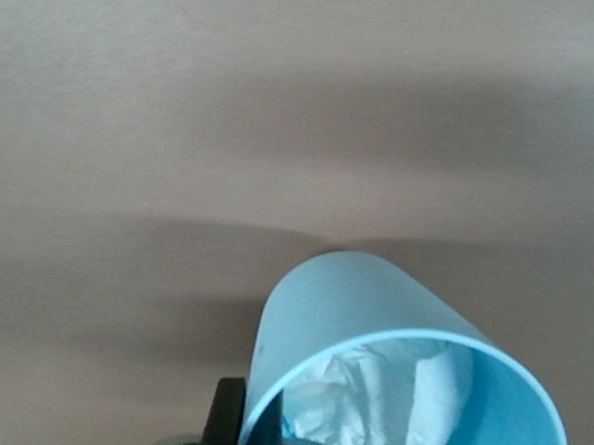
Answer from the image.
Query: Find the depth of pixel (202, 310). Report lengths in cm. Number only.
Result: 22.9
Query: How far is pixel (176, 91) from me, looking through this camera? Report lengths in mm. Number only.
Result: 207
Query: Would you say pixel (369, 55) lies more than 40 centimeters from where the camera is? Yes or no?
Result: no
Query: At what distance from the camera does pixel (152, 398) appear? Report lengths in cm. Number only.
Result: 23.9
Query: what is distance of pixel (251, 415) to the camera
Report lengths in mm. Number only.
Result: 131
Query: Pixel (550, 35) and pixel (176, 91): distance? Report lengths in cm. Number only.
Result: 13.2
